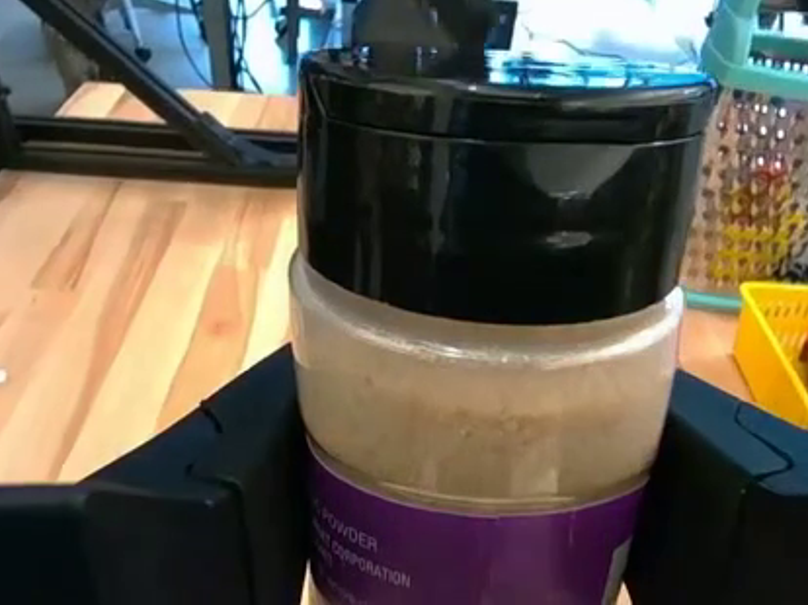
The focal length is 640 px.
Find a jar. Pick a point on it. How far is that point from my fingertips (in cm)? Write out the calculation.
Where the fingertips would meet: at (464, 358), depth ≈ 10.9 cm
Jar: at (498, 178), depth ≈ 5.7 cm
Forward = object depth - fingertip depth = 5.7 - 10.9 = -5.2 cm
Right of the fingertips ≈ -0.2 cm
Down from the fingertips ≈ -2.5 cm
Straight-line distance = sqrt(forward^2 + right^2 + down^2) = sqrt((-5.2)^2 + (-0.2)^2 + (-2.5)^2) = 5.8 cm
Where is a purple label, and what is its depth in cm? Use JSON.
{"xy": [408, 555], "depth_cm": 6.8}
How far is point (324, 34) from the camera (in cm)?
266.3
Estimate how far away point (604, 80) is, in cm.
5.9
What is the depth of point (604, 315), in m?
0.062
